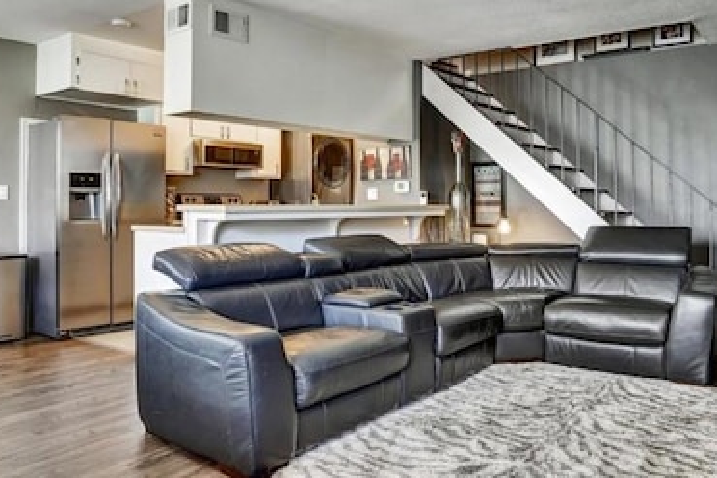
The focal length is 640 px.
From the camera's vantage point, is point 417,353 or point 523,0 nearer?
point 417,353

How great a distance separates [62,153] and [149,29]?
1250mm

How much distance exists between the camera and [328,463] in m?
2.70

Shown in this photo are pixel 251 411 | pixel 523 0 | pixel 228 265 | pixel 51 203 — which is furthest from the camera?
pixel 51 203

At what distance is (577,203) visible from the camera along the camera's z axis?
224 inches

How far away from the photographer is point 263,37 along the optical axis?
4858mm

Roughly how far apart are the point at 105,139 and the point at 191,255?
2813 millimetres

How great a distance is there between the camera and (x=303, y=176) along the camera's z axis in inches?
295

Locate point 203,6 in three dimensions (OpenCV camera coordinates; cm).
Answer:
(-103, -157, 442)

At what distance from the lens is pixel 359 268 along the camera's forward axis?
14.4ft

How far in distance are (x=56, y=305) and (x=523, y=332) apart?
12.5 ft

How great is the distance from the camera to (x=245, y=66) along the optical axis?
4740 mm

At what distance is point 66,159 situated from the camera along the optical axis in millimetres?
5521

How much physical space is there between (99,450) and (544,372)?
2.62m

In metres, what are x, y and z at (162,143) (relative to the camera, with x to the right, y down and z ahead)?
(-1.80, -0.88, 6.10)

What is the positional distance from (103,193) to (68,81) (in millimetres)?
964

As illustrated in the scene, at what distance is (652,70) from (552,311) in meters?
3.10

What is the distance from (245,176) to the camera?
7286 millimetres

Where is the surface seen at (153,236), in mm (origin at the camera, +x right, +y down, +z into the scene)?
(-1526, -20, 4934)

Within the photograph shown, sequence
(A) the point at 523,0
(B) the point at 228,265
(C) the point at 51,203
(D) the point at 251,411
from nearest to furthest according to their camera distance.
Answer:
(D) the point at 251,411, (B) the point at 228,265, (A) the point at 523,0, (C) the point at 51,203

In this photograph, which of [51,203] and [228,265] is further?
[51,203]

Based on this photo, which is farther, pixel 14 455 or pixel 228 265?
pixel 228 265

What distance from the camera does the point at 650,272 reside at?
454 centimetres
